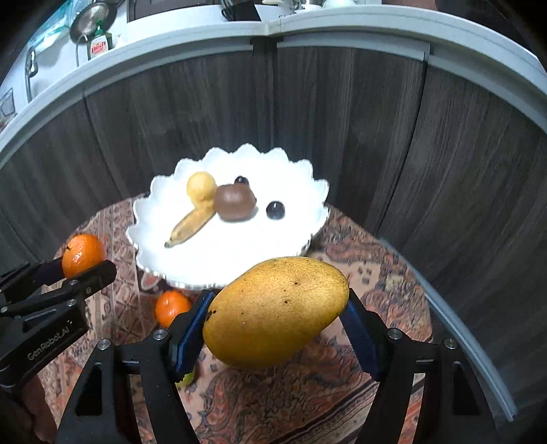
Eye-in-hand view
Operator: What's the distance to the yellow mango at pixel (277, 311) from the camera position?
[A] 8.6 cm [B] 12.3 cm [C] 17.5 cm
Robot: A
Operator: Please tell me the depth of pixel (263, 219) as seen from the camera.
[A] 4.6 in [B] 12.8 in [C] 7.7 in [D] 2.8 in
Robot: B
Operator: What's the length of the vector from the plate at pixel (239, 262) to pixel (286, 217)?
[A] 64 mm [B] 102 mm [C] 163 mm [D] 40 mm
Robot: B
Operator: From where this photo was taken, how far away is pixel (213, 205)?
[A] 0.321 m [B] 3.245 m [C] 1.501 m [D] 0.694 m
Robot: A
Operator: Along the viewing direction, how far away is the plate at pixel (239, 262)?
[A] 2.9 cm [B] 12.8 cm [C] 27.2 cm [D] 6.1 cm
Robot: C
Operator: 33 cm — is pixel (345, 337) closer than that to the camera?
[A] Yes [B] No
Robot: A
